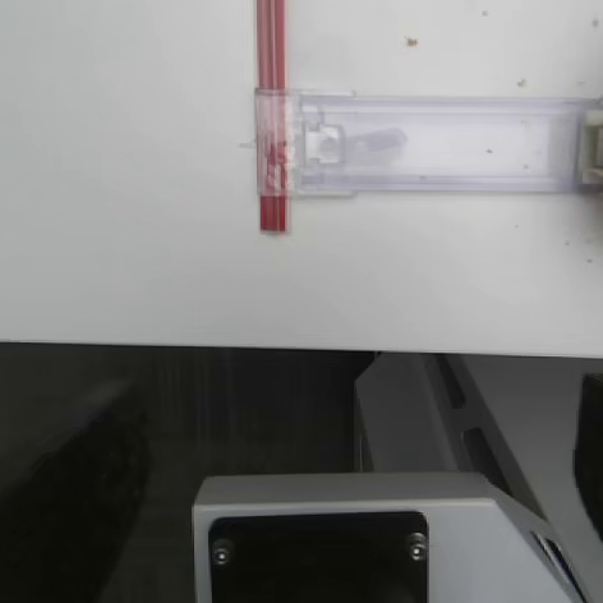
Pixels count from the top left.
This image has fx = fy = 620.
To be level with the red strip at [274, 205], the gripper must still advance 13.2 cm.
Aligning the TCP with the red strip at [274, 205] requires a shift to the left.
